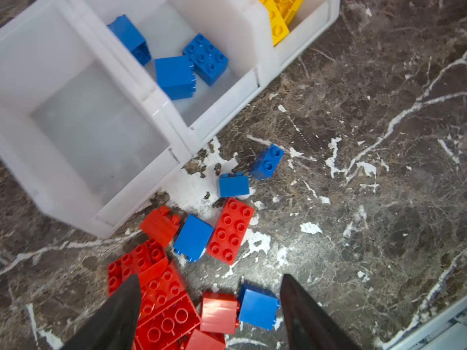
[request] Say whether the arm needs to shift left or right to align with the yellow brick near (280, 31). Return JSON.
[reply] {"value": "right"}
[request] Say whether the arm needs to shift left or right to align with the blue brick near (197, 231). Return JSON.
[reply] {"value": "left"}
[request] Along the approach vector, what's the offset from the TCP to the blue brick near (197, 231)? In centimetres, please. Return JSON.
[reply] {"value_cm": 10.7}
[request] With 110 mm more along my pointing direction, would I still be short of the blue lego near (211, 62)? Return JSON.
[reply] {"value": true}
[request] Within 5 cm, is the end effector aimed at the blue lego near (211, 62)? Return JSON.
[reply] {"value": false}
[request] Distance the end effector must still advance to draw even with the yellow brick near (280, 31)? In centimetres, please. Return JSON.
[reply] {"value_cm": 19.3}
